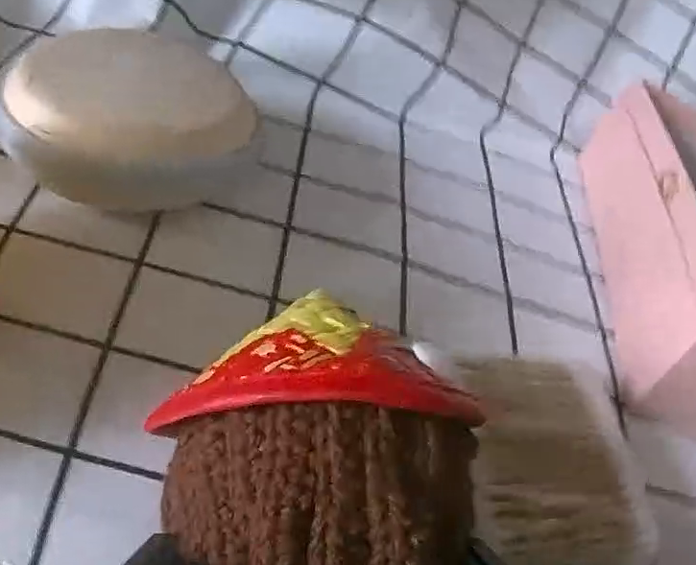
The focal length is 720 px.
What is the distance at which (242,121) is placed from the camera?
25.8 centimetres

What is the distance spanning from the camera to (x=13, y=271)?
8.58 inches

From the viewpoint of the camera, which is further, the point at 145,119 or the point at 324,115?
the point at 324,115

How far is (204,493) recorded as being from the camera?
12.5cm

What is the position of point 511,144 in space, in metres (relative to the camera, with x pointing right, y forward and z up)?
(0.091, 0.390, 0.078)

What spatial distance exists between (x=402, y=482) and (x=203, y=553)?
38 mm

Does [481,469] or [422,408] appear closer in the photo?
[422,408]

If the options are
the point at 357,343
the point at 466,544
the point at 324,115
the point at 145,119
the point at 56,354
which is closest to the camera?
the point at 466,544

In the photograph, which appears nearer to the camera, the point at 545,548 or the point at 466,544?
the point at 466,544

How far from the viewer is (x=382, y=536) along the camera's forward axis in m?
0.116

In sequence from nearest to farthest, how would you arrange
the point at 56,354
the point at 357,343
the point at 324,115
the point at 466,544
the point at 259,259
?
the point at 466,544
the point at 357,343
the point at 56,354
the point at 259,259
the point at 324,115

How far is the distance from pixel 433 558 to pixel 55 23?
0.293 metres

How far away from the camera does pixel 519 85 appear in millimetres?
389

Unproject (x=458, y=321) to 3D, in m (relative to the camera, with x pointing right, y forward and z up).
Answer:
(0.042, 0.272, -0.015)

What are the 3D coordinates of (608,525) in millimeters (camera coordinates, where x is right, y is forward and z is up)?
(80, 199, -72)

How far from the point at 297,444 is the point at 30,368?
0.110 meters

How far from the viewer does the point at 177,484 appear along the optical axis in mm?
129

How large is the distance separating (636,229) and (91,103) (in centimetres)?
23.9

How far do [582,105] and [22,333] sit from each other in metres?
0.334

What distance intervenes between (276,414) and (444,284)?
0.166m

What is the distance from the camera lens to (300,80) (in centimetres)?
34.7

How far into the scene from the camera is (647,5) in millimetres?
386

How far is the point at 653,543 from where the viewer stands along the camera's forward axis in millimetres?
203
